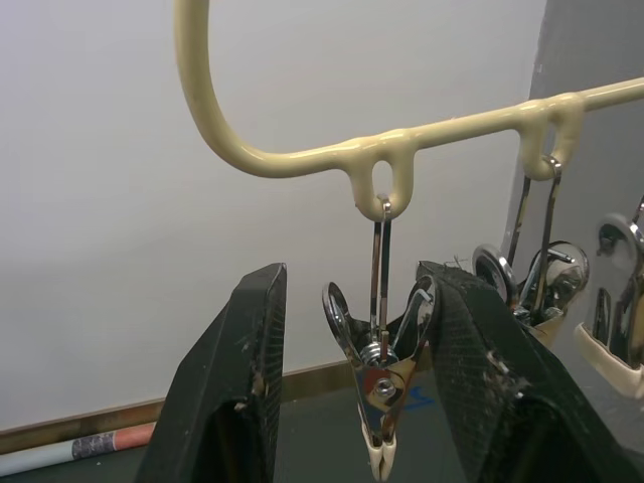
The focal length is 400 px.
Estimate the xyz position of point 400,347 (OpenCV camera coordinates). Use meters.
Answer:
(0.023, 0.030, 0.103)

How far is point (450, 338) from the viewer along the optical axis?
3.19 inches

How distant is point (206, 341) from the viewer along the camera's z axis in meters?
0.072

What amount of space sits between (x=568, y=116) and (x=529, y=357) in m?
0.080

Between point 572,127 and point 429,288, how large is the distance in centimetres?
6.8

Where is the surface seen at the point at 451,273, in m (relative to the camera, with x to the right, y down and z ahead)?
(0.031, 0.009, 0.088)

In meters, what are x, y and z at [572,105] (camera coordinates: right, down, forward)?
(0.073, -0.036, 0.109)

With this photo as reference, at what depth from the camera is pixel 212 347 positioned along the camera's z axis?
0.070 metres

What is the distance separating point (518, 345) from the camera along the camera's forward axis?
6.6 cm

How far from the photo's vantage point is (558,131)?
116mm

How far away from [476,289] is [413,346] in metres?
0.032

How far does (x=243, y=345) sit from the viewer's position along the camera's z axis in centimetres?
6.8

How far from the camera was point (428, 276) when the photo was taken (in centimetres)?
9.4

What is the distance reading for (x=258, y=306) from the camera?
2.87 inches

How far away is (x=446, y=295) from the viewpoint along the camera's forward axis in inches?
3.33
